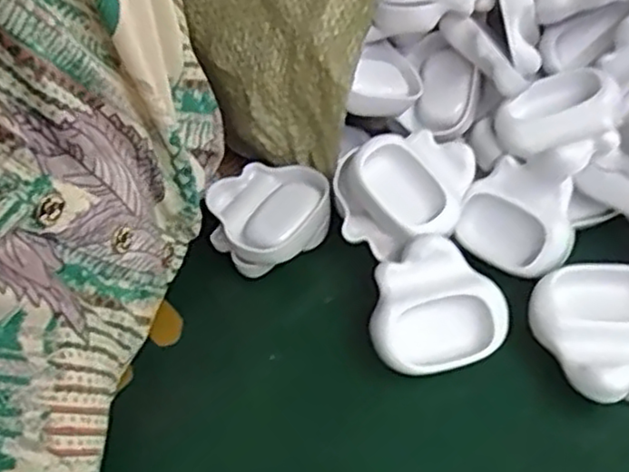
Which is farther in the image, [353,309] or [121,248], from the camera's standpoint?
[353,309]

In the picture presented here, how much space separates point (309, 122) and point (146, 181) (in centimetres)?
10.0

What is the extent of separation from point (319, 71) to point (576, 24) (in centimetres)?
14.4

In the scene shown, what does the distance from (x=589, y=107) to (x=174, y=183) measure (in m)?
0.205

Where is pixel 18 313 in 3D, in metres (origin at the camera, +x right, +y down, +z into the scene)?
(-0.100, 0.026, 0.233)

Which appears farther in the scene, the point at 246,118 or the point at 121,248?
the point at 246,118

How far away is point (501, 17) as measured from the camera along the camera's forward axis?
1.155ft

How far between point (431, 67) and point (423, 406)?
7.32 inches

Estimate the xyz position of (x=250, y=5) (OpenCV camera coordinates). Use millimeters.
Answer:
(-33, -121, 362)

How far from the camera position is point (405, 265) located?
325mm

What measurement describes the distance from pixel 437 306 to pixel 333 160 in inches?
3.82

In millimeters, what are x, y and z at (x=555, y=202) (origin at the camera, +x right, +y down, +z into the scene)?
(121, -17, 344)

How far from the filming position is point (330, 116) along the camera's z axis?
0.353 meters

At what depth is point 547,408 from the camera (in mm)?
315

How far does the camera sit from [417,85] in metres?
0.377

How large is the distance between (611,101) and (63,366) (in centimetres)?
27.7

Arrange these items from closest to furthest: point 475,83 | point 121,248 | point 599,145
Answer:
point 121,248, point 599,145, point 475,83

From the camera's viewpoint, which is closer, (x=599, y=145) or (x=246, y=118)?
(x=599, y=145)

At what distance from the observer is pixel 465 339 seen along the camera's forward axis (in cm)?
31.7

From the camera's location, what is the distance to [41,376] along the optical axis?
0.237 m

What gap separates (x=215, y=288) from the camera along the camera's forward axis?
0.374m

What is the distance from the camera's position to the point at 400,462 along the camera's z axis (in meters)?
0.306

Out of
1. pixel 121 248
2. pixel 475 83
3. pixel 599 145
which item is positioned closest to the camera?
pixel 121 248
